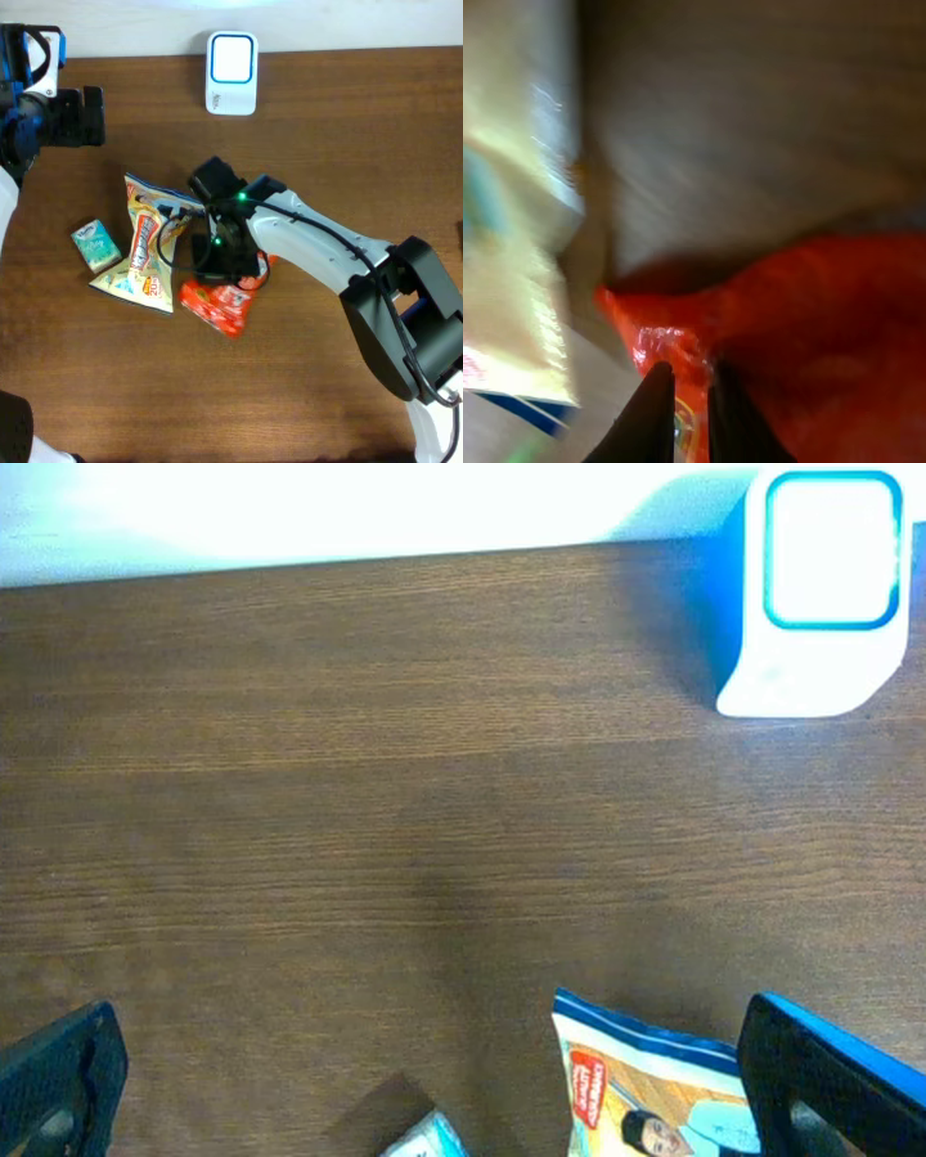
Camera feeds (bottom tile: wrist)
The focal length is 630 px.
Q: If I wanted my jaws lined up with the white scanner @ (820, 589), how far would I slide sideways in inches? Format: JSON Use signs: + is right.
A: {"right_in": 8}
Q: How far ahead along the tool axis is the white scanner @ (820, 589) from the TCP in inches? Format: JSON
A: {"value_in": 11}
